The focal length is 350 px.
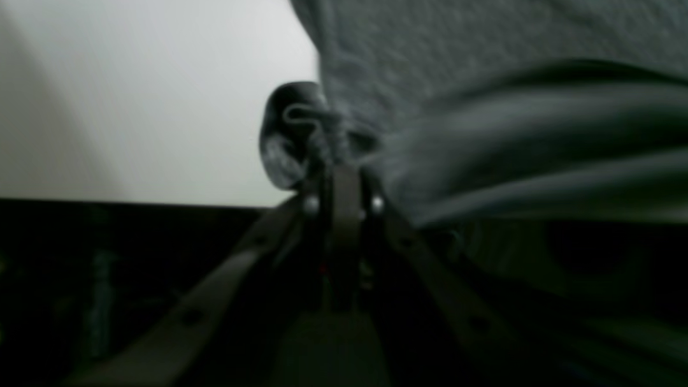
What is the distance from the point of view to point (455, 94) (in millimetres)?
212

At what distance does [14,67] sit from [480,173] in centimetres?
28.1

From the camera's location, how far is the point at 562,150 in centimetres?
20.6

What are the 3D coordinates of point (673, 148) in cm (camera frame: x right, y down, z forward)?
(19.9, -2.7, 21.3)

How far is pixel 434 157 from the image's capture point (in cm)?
19.8

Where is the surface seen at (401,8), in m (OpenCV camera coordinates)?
(0.035, -0.116, 0.223)

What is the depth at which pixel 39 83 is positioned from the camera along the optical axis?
201 mm

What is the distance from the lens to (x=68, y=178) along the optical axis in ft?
0.65

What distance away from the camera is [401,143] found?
0.651 ft

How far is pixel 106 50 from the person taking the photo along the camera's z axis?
0.676 feet

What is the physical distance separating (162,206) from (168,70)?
82mm

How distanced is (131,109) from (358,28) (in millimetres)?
146

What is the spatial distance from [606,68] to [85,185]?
1.075 ft

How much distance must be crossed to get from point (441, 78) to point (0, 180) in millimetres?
269

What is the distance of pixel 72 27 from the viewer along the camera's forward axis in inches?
8.10

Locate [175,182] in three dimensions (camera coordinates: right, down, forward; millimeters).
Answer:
(-100, -6, 202)

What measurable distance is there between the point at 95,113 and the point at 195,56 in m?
0.07

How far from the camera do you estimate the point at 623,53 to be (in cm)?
23.5
